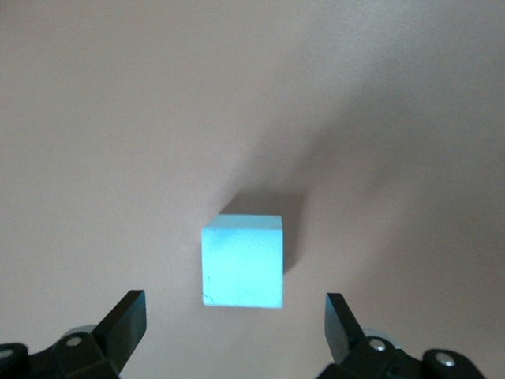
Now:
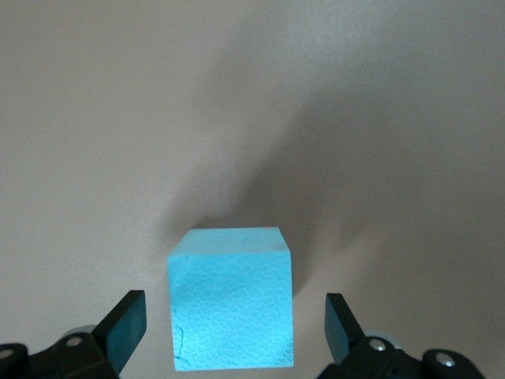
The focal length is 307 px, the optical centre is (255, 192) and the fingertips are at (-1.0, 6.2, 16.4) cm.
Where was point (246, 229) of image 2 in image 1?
[258, 215]
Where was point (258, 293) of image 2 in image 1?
[260, 256]
